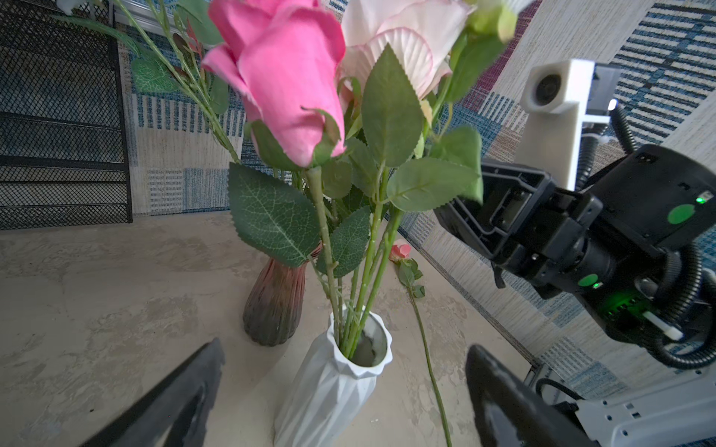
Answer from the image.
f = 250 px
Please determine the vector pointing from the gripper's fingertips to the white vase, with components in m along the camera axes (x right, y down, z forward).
[-0.009, 0.102, 0.146]

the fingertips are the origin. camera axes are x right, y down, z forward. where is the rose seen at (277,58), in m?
[-0.020, -0.097, -0.016]

